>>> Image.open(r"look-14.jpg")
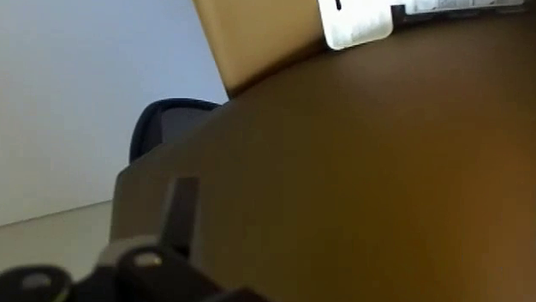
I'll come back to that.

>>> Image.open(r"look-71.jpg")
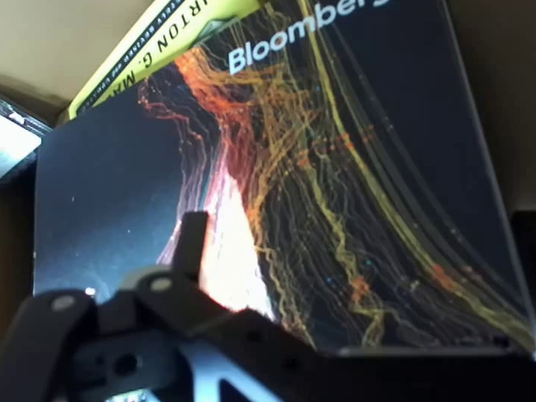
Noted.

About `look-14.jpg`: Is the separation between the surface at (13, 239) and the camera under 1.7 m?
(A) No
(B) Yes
A

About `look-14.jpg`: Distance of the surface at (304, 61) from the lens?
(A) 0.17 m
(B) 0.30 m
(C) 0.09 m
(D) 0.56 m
D

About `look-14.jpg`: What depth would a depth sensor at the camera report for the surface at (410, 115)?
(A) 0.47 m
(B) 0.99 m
A

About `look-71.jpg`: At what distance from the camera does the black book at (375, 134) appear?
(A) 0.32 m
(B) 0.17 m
B

